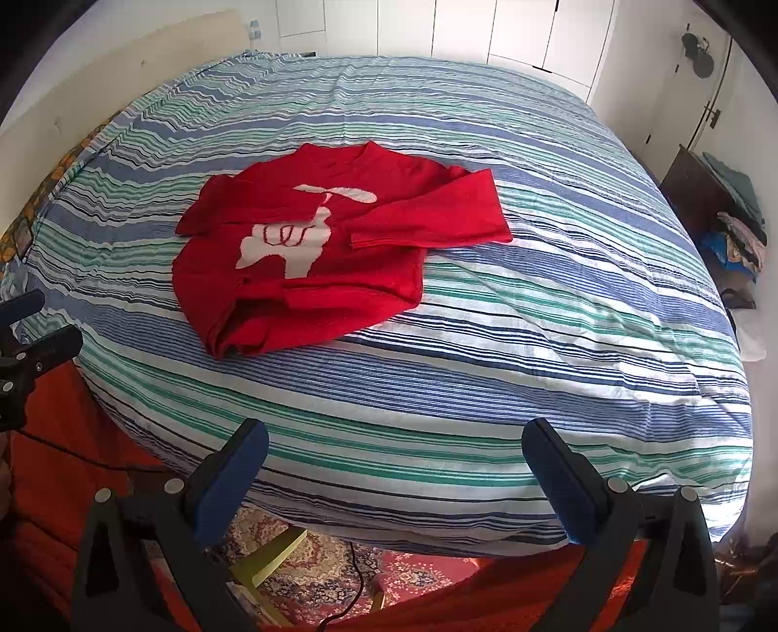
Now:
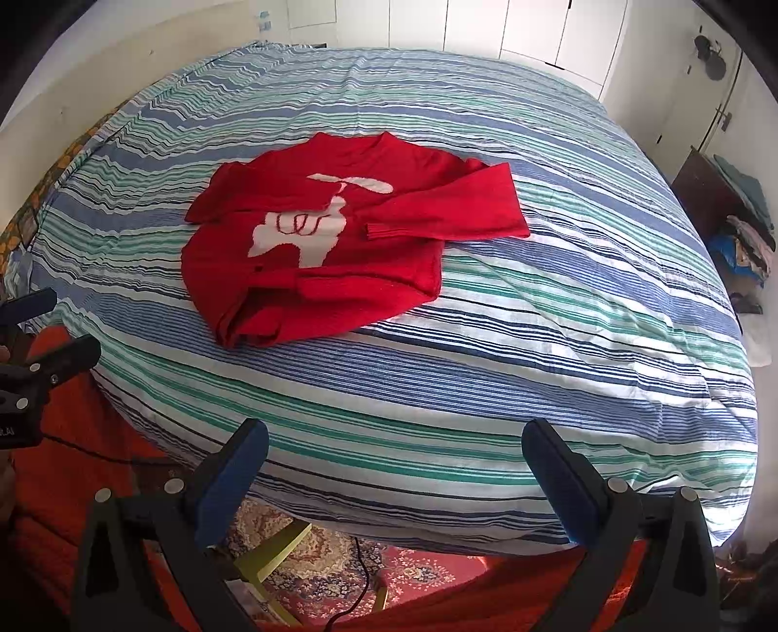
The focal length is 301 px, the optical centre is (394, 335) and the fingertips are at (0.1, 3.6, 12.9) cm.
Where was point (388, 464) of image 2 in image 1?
[373, 468]
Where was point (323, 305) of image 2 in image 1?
[309, 314]
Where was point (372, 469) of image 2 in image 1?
[357, 473]
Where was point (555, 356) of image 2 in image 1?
[537, 358]
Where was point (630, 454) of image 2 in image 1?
[617, 454]
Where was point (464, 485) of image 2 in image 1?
[447, 487]
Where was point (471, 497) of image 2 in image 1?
[455, 499]
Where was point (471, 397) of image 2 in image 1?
[453, 402]
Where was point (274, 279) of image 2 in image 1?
[261, 290]
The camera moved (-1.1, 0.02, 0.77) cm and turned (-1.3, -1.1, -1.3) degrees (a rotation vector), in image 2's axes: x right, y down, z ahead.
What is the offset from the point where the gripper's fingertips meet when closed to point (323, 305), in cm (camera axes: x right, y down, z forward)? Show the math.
In image 1: (309, 314)
Lens distortion: small
Corrected for the turn = (309, 314) rotated by (1.3, 1.1, 1.3) degrees = (316, 305)
Parallax in x = 316 - 323 = -7 px, too small to triangulate
Estimated depth ~ 30.0 cm
Right of the camera ~ -7.2 cm
Down from the camera ~ -3.1 cm
From the fingertips = (right, down, depth) - fingertips = (-7.2, -3.1, 30.0) - (0.1, 3.6, 12.9) = (-7.3, -6.7, 17.1) cm
If I closed now, would that point be between the fingertips? no
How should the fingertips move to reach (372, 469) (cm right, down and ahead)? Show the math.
In image 1: (357, 473)
Lens distortion: too large to triangulate
Estimated depth ~ 22.4 cm
Right of the camera ~ -1.8 cm
Down from the camera ~ 10.7 cm
From the fingertips = (right, down, depth) - fingertips = (-1.8, 10.7, 22.4) - (0.1, 3.6, 12.9) = (-1.9, 7.1, 9.5) cm
If I closed now, would that point be between the fingertips? no
